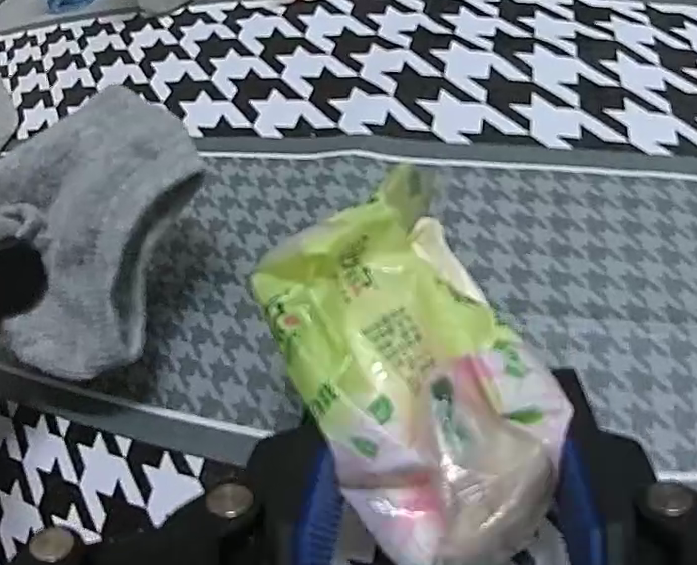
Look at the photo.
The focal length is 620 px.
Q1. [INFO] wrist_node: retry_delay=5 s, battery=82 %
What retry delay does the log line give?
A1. 5 s

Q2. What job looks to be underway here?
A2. Picking up or moving a plastic packet

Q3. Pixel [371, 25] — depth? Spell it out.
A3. Twenty-seven centimetres.

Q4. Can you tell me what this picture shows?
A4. A crumpled light green and pink plastic packet sits between the dark, blue-lined jaws of a gripper, above a grey, black and white houndstooth cloth with a grey fabric item on the left.

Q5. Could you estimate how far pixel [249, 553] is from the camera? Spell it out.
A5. Eight centimetres.

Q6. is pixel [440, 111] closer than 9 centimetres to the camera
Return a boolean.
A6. False

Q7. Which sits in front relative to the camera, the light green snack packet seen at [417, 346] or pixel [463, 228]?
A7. The light green snack packet seen at [417, 346].

